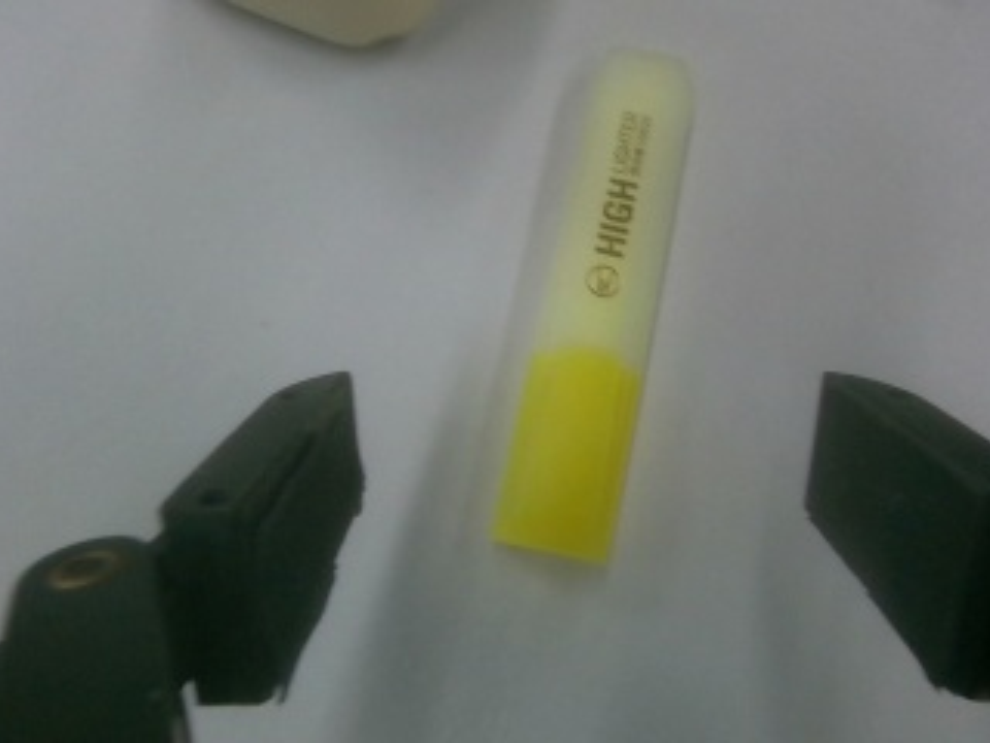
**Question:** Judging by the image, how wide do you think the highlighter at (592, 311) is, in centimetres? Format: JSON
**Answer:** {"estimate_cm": 2.5}

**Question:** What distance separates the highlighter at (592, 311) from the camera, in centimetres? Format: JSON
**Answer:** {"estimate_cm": 13.9}

